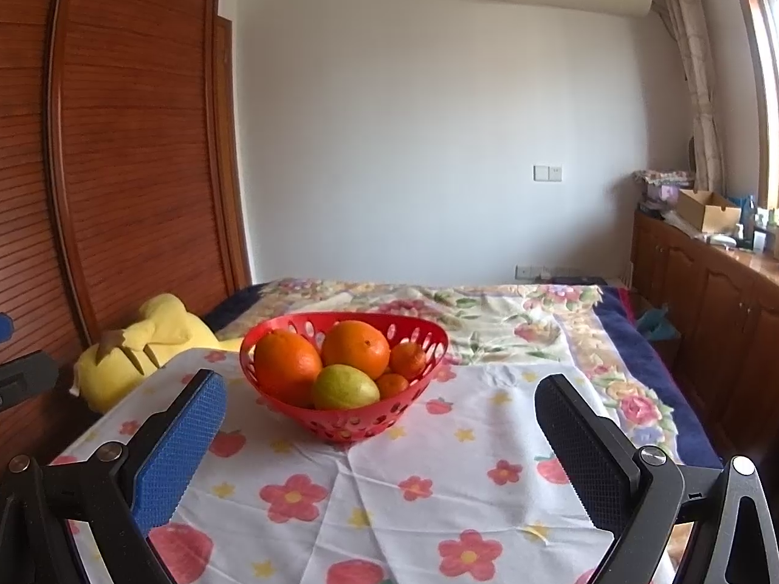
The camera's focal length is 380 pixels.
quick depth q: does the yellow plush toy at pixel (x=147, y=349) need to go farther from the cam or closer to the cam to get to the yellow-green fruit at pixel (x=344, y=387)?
closer
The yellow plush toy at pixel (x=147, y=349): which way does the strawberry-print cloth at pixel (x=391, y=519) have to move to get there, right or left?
left
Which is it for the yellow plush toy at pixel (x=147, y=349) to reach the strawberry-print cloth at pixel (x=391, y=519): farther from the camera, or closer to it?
closer
